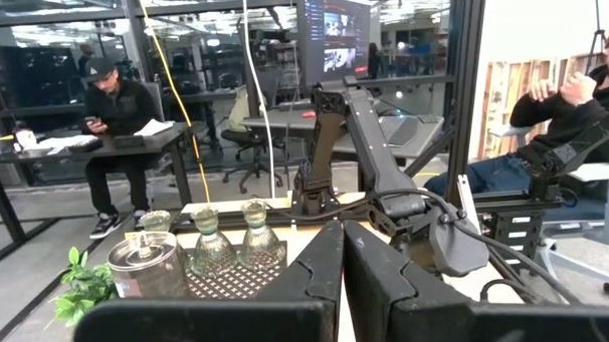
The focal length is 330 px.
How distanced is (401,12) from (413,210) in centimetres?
311.2

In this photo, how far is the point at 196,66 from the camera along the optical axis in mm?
3210

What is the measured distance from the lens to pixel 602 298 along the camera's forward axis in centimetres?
152.6

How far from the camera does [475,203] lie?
0.828 meters

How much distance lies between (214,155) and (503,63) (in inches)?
111.57

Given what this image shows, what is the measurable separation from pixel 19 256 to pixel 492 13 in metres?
3.975

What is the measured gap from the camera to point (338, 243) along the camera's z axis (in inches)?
3.35

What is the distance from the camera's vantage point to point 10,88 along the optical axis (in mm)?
3061

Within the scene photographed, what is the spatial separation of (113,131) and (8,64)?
1944mm

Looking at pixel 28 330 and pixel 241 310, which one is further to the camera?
pixel 28 330

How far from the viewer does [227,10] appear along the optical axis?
3063 millimetres

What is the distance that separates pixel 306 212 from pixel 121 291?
495 millimetres

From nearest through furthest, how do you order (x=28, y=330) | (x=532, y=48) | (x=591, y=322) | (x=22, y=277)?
(x=591, y=322) < (x=28, y=330) < (x=22, y=277) < (x=532, y=48)

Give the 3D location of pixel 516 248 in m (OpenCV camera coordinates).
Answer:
(0.563, 0.206, 0.846)

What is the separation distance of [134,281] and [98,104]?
2.047 metres

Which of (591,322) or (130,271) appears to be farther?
(130,271)

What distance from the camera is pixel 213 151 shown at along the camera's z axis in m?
3.481

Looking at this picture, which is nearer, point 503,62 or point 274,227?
point 274,227

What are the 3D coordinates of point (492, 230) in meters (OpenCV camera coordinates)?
(0.495, 0.156, 0.838)

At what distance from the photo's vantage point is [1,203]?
232.4 cm

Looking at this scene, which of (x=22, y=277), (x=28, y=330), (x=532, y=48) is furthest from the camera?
(x=532, y=48)

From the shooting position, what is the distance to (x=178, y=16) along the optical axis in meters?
3.047

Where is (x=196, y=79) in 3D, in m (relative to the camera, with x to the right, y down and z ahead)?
(-1.068, -0.903, 3.246)
